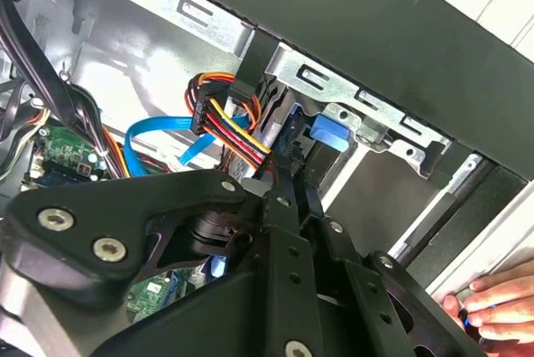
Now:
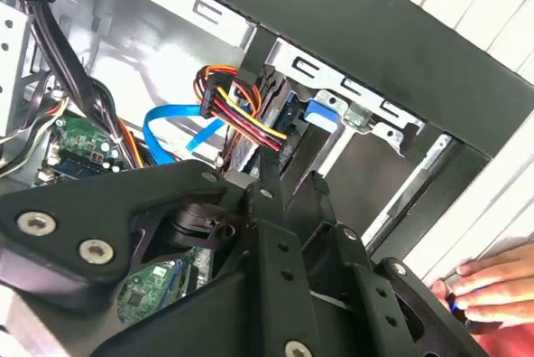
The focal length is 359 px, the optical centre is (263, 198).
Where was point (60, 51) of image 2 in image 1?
[28, 55]
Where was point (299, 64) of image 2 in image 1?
[305, 74]
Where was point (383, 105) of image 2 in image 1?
[404, 121]
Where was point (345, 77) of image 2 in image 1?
[359, 88]
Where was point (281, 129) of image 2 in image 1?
[284, 146]
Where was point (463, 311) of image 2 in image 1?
[476, 328]
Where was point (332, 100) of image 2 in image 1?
[343, 115]
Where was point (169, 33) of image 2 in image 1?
[159, 36]
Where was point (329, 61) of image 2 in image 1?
[341, 69]
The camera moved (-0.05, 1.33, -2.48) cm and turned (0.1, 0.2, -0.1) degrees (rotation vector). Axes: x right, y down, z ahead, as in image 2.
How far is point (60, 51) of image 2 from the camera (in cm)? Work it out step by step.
Same point in image 1: (28, 55)
Lens distortion: small
Without the rotation = (28, 55) rotated by (-0.1, -0.2, 0.1) degrees = (27, 55)
Disparity in x = 27 - 60 = -33 px
Pixels from centre = 27 - 263 = -236 px
Depth = (focal length * move right - pixels from centre * move ahead) / disparity = (359 * (-0.05) - (-236) * (-2.48)) / (-33) = (-17.95 - 585.28) / (-33) = -603.23 / (-33) = 18.3 cm
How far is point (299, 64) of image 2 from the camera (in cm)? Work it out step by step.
Same point in image 1: (305, 74)
Lens distortion: small
Without the rotation = (305, 74) rotated by (-0.1, -0.2, 0.1) degrees = (304, 75)
Disparity in y = 75 - 64 = 11 px
Pixels from centre = 75 - 198 = -123 px
Depth = (focal length * move down - pixels from centre * move ahead) / disparity = (359 * 1.33 - (-123) * (-2.48)) / 11 = (477.47 - 305.04) / 11 = 172.43 / 11 = 15.7 cm
